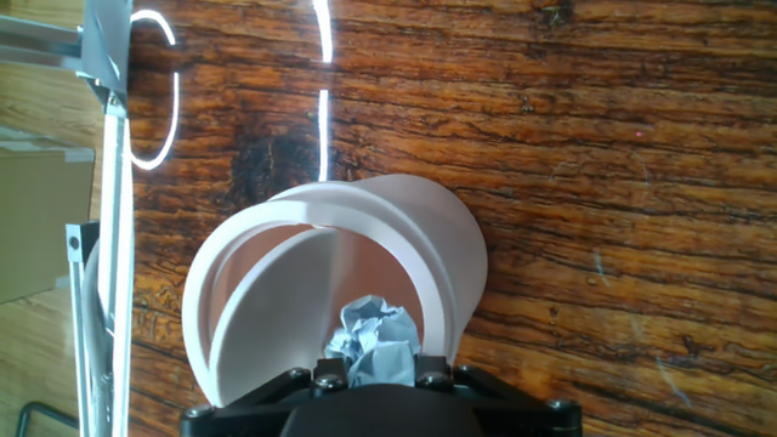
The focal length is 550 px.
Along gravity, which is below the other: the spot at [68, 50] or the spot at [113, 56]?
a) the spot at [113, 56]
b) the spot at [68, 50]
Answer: a)
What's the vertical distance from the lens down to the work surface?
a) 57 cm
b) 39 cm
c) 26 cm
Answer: b)
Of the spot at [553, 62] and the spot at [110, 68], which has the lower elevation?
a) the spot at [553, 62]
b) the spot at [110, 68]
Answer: a)
